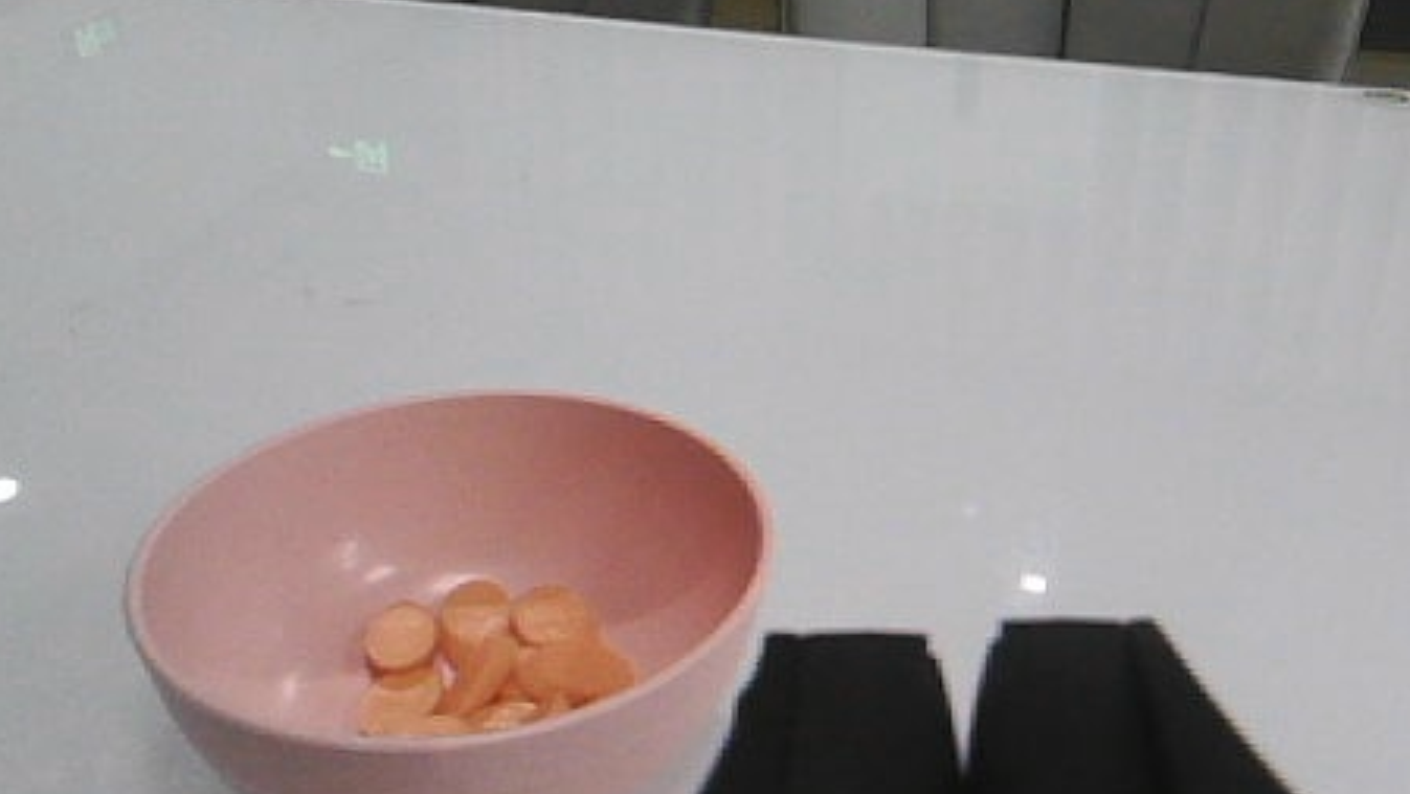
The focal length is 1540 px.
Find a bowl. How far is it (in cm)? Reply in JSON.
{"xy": [359, 513], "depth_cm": 37.9}
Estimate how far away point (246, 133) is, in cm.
71.7
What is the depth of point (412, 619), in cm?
38.5
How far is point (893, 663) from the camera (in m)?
0.11
